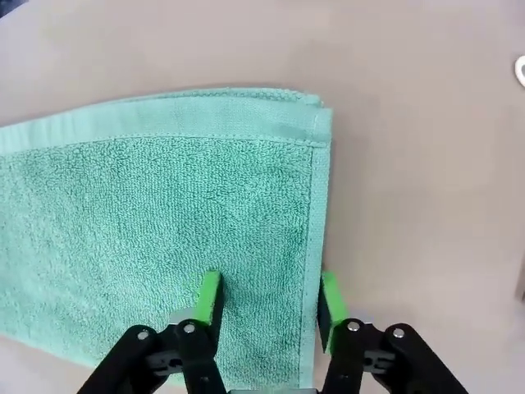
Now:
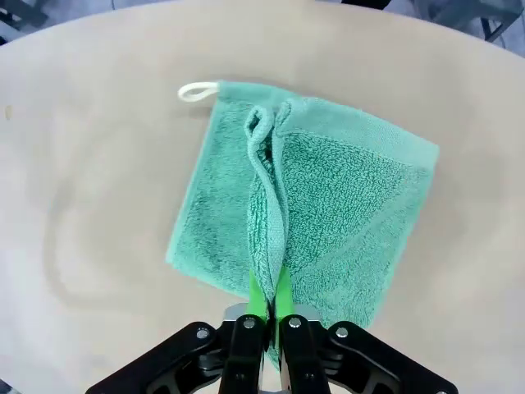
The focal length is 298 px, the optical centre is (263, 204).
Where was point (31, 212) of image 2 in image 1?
out of view
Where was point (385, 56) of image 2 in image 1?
[138, 26]
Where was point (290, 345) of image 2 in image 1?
on the gripper
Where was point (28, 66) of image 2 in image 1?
out of view
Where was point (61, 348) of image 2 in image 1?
out of view
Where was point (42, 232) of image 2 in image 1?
out of view
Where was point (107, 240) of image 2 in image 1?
out of view
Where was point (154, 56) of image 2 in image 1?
out of view
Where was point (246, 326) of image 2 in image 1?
on the gripper
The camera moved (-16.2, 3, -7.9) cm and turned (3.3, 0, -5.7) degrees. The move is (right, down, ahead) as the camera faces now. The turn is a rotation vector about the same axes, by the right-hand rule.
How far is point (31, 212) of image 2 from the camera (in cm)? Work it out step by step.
In image 1: out of view, so can't triangulate
Estimated depth: about 27.8 cm
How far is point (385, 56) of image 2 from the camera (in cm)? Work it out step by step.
In image 1: (138, 26)
Lens distortion: too large to triangulate
Estimated depth: about 21.7 cm
